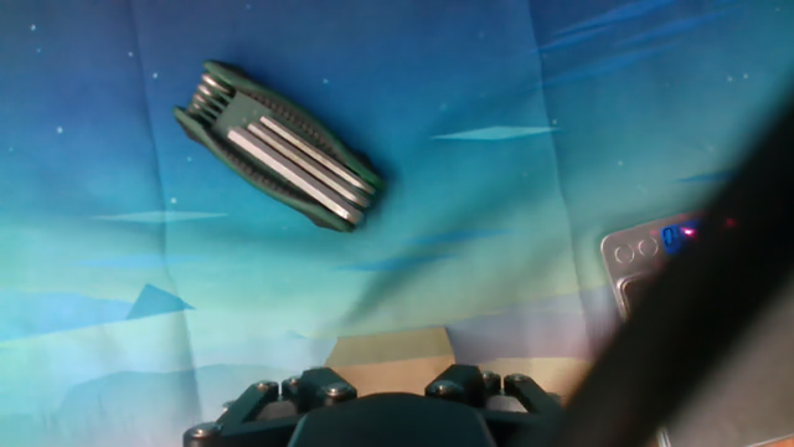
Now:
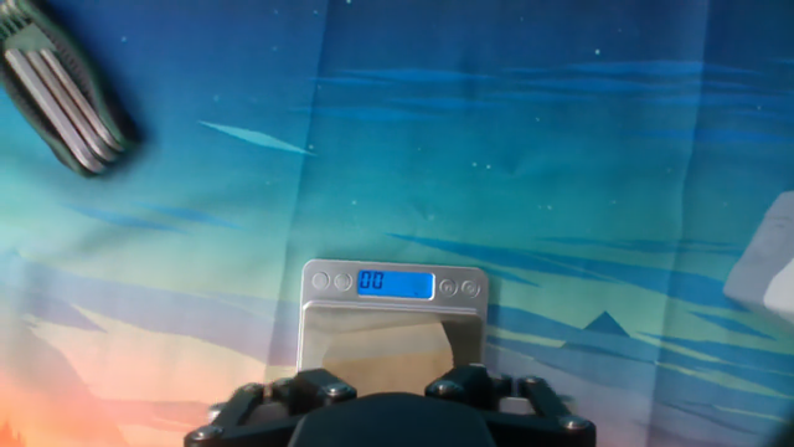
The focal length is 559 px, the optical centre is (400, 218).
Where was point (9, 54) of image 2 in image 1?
[233, 133]
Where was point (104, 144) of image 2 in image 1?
[361, 191]
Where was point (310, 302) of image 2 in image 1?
[622, 279]
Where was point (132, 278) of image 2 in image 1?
[422, 319]
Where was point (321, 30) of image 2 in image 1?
[524, 0]
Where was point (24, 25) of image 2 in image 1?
[228, 100]
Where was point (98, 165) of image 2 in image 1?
[359, 215]
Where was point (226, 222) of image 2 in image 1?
[497, 229]
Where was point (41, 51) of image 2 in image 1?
[261, 120]
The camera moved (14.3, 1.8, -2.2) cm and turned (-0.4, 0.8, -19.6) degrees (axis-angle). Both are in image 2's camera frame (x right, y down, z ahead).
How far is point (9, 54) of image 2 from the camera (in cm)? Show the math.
Match in image 1: (233, 133)
Lens distortion: small
Without the rotation = (233, 133) rotated by (0.4, -0.8, 19.6) degrees = (264, 76)
Disparity in x = 264 − 9 = 255 px
Pixels from centre = 264 − 400 = -136 px
Depth = (focal length × move right − pixels from centre × move ahead) / disparity = (559 × 14.3 − (-136) × (-2.2)) / 255 = (7993.7 − 299.2) / 255 = 7694.5 / 255 = 30.2 cm
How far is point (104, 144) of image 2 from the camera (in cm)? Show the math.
Match in image 1: (361, 191)
Lens distortion: small
Without the rotation = (361, 191) rotated by (0.4, -0.8, 19.6) degrees = (365, 174)
Disparity in x = 365 − 104 = 261 px
Pixels from centre = 365 − 400 = -35 px
Depth = (focal length × move right − pixels from centre × move ahead) / disparity = (559 × 14.3 − (-35) × (-2.2)) / 261 = (7993.7 − 77) / 261 = 7916.7 / 261 = 30.3 cm
